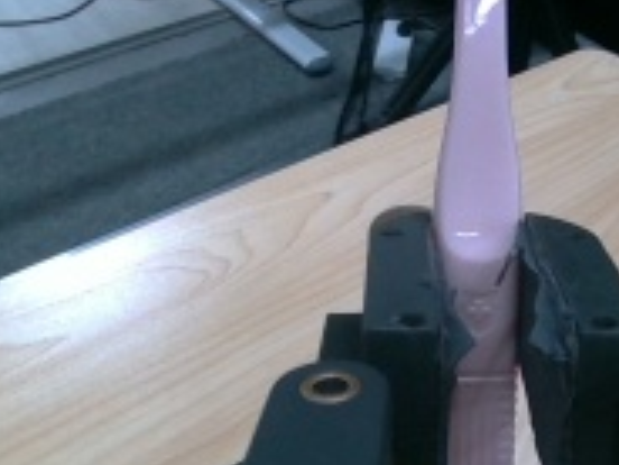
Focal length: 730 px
Measure how far the surface at 311,304 and the surface at 45,5 are from each other.
Answer: I get 1624 mm.
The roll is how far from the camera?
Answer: I'd need a view that shows the roll, and this one doesn't.
Let me know the depth of the ribbed pink handle.
Answer: It's 95 mm away.
